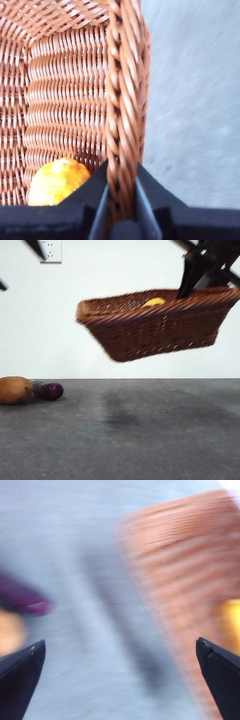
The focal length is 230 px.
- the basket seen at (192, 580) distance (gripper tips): 29.4 cm
